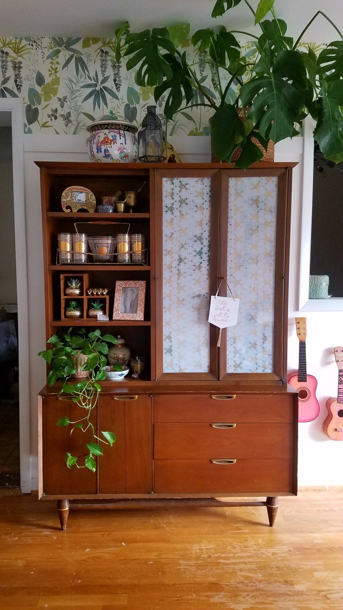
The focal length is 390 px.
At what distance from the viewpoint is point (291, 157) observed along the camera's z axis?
86.0 inches

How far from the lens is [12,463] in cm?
247

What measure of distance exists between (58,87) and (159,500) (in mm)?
2251

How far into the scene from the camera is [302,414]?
2.26m

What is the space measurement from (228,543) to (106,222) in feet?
5.44

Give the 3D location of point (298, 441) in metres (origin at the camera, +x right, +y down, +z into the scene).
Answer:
(0.70, 0.75, 2.14)

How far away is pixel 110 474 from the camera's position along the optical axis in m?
1.88

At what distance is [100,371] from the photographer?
189 cm

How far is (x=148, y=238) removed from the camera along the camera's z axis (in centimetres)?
219

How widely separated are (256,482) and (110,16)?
7.82ft

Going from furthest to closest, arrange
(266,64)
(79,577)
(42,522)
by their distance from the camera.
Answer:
(42,522), (79,577), (266,64)

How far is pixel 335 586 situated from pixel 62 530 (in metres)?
1.26

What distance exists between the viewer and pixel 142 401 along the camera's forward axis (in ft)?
6.12

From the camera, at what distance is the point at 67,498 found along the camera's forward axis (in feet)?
6.15

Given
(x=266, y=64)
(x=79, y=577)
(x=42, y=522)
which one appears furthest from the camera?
(x=42, y=522)

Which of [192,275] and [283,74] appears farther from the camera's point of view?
[192,275]

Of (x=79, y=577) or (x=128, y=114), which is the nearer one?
(x=79, y=577)

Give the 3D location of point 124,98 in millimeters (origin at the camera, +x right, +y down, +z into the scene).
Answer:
(-257, -1132, 2125)

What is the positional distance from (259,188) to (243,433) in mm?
1191

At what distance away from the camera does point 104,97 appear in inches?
83.4

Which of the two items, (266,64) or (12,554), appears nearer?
(266,64)

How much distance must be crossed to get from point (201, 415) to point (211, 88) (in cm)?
174

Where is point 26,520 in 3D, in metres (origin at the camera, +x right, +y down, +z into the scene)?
(-0.75, 1.11, 2.00)
